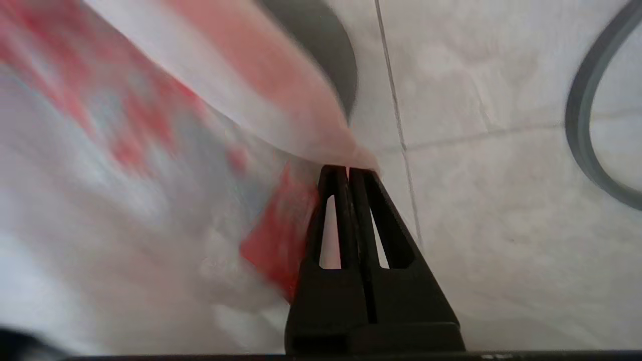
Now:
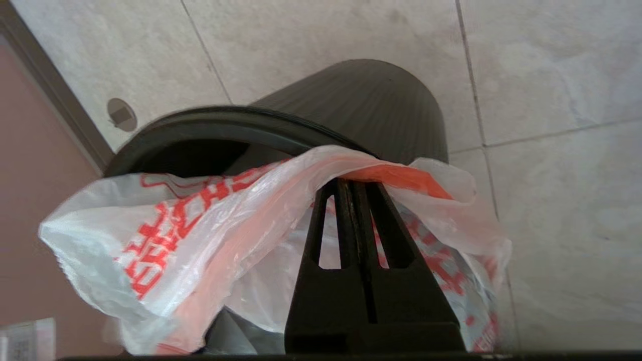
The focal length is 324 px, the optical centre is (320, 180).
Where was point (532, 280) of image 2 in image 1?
[449, 282]
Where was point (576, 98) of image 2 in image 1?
[486, 102]
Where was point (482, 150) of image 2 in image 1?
[401, 151]
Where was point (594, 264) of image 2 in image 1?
[502, 266]
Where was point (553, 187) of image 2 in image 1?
[467, 190]
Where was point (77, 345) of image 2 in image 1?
out of view
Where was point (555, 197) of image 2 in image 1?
[469, 200]
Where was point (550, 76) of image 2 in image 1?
[463, 80]
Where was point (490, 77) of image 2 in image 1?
[408, 77]
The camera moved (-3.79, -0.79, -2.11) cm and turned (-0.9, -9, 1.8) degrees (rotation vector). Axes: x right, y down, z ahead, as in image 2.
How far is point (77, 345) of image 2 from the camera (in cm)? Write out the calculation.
In image 1: out of view, so can't triangulate
Depth by eye ≈ 51.8 cm
